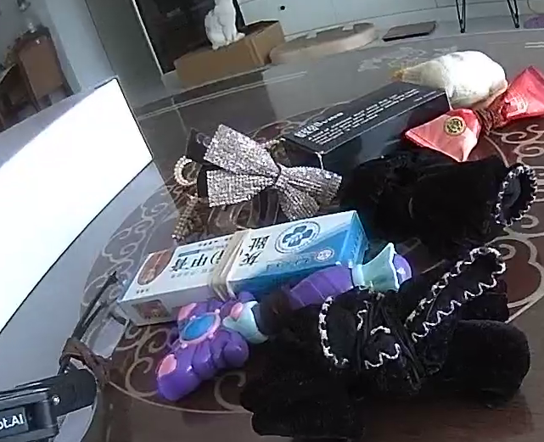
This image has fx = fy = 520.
**Question:** does the spot at pixel (x=122, y=38) exceed 710 cm in distance from the camera
**Answer:** no

**Question:** How far is the spot at pixel (x=65, y=41) from where the picture was taken? In cm, please.
**Answer:** 434.8 cm

**Question:** distance from camera to the spot at pixel (x=351, y=95)? In cm, please.
**Answer:** 49.7 cm

**Question:** farther from camera: the spot at pixel (x=333, y=327) or the spot at pixel (x=262, y=141)?
**Answer:** the spot at pixel (x=262, y=141)

**Question:** What's the camera's distance to the spot at pixel (x=404, y=288)? In cm, please.
**Answer:** 18.8 cm

**Question:** Could you estimate how far the spot at pixel (x=256, y=410) is from the camera? In cm, please.
**Answer:** 18.5 cm

**Question:** How far is the spot at pixel (x=65, y=41) away from the spot at pixel (x=256, y=410)? In cm, please.
**Answer:** 492.4 cm

